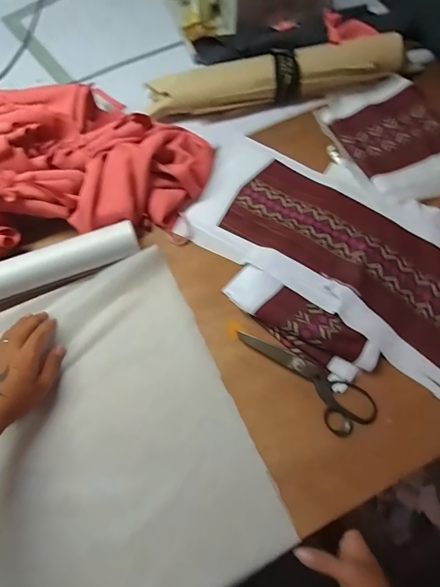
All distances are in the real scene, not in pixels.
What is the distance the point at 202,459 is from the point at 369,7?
0.91 m

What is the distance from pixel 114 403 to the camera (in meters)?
0.51

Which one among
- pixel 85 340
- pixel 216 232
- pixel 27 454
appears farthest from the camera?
pixel 216 232

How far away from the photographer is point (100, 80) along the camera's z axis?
0.77 m

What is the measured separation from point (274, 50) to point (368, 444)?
679 mm

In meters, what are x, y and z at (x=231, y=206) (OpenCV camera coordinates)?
(0.019, -0.151, 0.619)

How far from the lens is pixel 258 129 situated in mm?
680

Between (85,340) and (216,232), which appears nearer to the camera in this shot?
(85,340)

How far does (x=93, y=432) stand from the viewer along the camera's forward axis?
19.32 inches

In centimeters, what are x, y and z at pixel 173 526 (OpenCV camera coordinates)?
(-5.8, 29.3, 45.1)

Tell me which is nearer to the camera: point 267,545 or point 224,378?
point 267,545

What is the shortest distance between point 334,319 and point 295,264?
10.1 centimetres

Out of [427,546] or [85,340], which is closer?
[85,340]

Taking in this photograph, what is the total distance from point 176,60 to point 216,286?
22.78 inches

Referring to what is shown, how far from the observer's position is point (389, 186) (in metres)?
0.60

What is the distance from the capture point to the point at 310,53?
65.2 cm

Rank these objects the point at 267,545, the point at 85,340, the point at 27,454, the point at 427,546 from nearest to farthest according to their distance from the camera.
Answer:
1. the point at 267,545
2. the point at 27,454
3. the point at 85,340
4. the point at 427,546

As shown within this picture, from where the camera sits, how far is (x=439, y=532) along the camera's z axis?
1.09 meters

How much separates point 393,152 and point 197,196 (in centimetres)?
35.9

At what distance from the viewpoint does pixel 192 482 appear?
1.540 ft

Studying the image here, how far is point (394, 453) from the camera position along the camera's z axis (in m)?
0.46

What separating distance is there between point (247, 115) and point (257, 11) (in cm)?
20.3

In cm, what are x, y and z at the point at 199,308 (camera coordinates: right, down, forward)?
(-3.1, 2.4, 55.2)
